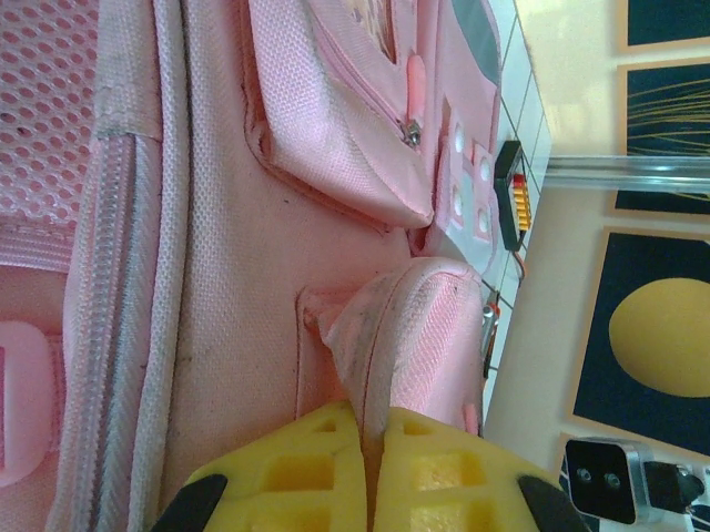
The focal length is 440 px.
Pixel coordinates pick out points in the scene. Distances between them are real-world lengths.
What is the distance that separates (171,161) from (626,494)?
280mm

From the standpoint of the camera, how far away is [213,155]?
0.09 m

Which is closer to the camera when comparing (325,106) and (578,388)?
(325,106)

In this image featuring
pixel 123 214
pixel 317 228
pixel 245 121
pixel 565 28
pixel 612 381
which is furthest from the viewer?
pixel 612 381

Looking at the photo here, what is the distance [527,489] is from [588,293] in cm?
75.0

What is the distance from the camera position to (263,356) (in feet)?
0.34

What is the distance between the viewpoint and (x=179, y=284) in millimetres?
85

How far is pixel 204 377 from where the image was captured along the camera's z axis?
91mm

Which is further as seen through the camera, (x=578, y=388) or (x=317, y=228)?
(x=578, y=388)

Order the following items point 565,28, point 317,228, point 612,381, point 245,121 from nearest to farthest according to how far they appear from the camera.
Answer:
1. point 245,121
2. point 317,228
3. point 565,28
4. point 612,381

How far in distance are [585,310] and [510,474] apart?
73.9cm

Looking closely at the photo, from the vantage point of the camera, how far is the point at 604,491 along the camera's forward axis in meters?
0.25

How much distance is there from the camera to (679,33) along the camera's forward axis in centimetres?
48.0

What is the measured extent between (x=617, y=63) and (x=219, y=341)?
0.64 meters

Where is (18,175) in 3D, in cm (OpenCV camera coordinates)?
(-6.6, -1.8, 8.5)

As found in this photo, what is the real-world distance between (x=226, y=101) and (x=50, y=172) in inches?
1.52

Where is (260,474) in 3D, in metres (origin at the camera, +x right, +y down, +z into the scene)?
(-0.015, 0.033, 0.069)

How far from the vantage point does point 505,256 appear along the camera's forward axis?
62.4 cm

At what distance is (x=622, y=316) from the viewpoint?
688 millimetres

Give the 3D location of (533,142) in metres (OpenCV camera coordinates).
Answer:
(0.268, -0.188, 0.649)

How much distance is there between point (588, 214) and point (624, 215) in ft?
0.17

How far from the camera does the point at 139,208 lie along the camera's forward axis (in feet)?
0.27

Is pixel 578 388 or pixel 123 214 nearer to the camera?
pixel 123 214
